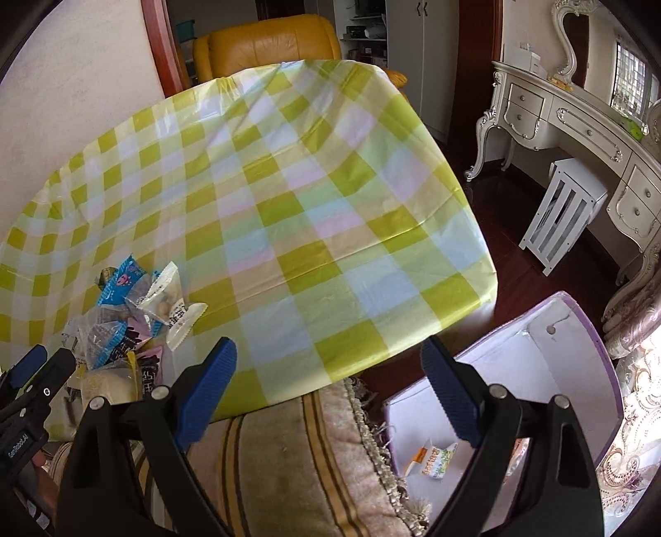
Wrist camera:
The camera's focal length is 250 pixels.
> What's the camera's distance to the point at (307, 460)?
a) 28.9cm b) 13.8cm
b
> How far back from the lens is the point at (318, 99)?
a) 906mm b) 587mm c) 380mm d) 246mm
c
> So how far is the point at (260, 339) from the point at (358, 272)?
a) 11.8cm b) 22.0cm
a
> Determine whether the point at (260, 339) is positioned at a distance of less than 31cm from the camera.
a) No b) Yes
b
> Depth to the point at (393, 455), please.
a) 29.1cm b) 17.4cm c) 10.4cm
b
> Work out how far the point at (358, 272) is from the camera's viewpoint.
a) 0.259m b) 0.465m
a
